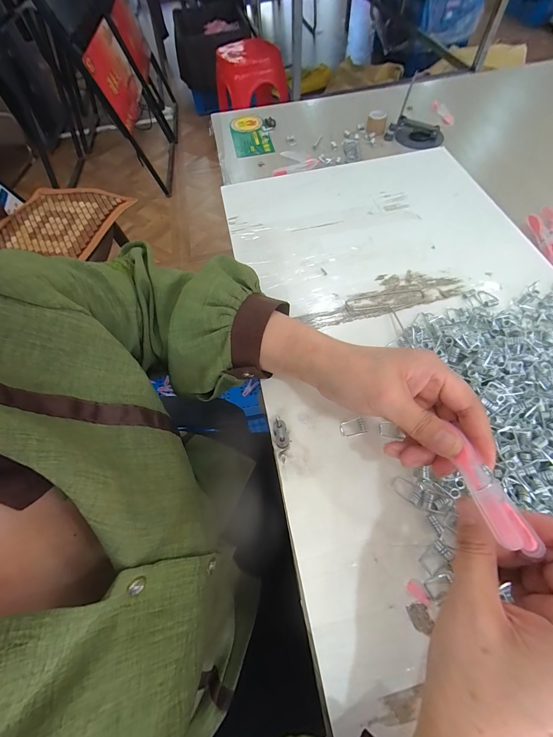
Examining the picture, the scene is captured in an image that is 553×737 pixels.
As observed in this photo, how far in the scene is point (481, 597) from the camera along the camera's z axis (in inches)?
5.74

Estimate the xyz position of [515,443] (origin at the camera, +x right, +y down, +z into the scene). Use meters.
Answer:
(0.194, 0.061, 0.241)

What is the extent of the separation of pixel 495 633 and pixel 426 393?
129 mm

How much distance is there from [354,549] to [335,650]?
62 millimetres

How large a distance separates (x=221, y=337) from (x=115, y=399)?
3.88 inches

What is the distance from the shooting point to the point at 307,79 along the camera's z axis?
208.1 cm

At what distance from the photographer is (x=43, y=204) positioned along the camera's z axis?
102.2cm

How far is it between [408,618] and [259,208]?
0.470 metres

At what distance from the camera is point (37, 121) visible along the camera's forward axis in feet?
6.329

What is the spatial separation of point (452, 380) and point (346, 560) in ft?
0.509

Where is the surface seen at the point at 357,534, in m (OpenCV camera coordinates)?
(0.063, 0.130, 0.233)

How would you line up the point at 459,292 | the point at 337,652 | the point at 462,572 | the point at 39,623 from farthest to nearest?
the point at 459,292 → the point at 337,652 → the point at 462,572 → the point at 39,623

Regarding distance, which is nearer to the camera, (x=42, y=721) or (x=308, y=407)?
(x=42, y=721)

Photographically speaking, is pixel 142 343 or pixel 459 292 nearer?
pixel 142 343

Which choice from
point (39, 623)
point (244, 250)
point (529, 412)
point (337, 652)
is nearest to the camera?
point (39, 623)

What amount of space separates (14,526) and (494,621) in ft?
0.803

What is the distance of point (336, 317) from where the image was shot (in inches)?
12.95

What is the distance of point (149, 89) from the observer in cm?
187.0

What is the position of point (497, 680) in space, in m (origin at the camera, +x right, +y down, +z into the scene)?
(0.097, 0.137, 0.130)

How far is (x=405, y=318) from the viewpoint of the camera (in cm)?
32.1

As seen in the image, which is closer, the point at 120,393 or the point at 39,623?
the point at 39,623

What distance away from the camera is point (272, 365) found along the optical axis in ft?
0.882

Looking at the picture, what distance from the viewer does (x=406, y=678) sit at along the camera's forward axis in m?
0.193
